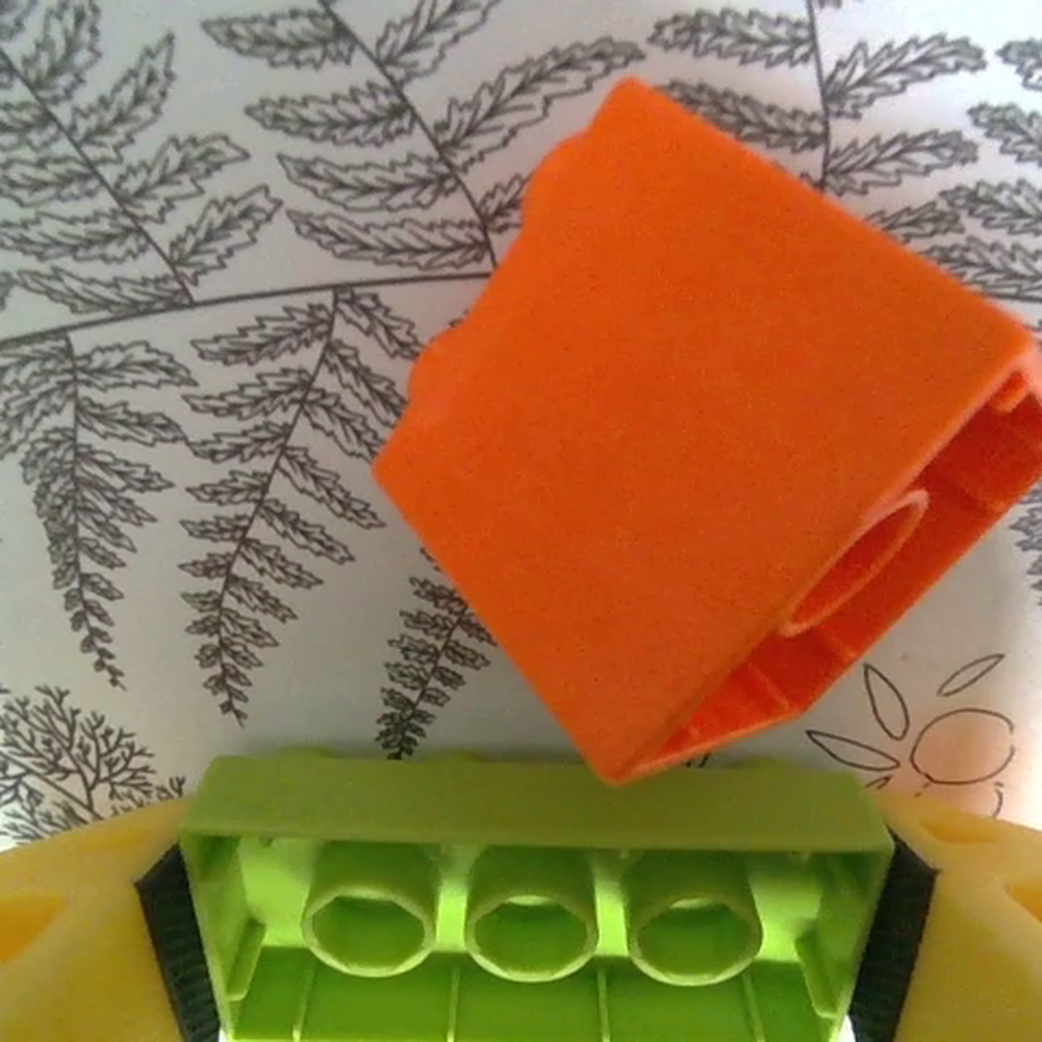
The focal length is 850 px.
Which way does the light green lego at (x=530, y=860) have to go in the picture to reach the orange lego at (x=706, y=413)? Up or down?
Up
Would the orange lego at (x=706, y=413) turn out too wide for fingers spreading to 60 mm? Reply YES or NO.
NO
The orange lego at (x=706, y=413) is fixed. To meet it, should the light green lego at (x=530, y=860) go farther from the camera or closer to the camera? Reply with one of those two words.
Closer
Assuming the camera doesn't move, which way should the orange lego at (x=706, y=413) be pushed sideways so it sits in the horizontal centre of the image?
Left
